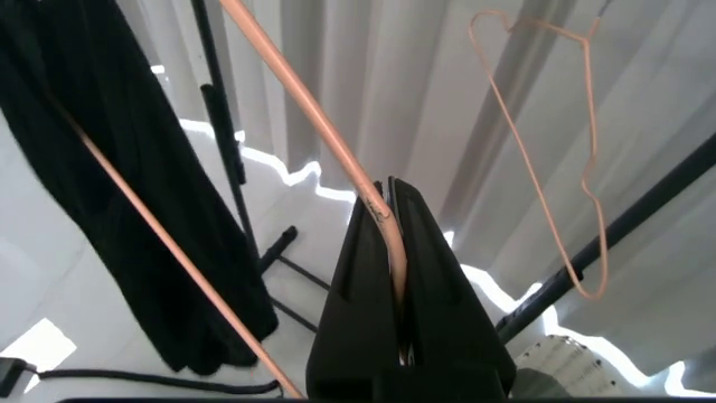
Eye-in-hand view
The depth at the point at x=285, y=203 is 1429 mm.
distance from the point at x=698, y=92 to the point at x=490, y=221 is roughly 551 mm
Between the point at x=479, y=26 and the point at x=490, y=221, the one that comes first in depth is the point at x=479, y=26.
The point at x=285, y=203 and the point at x=479, y=26 are 928 mm apart.
From the camera's viewpoint, the closer of the point at x=31, y=268 and the point at x=646, y=56 is the point at x=646, y=56.
The point at x=698, y=92 lies at roughly 648 mm from the camera.
The distance from the point at x=646, y=56 to the point at x=31, y=268 is 1767 mm.
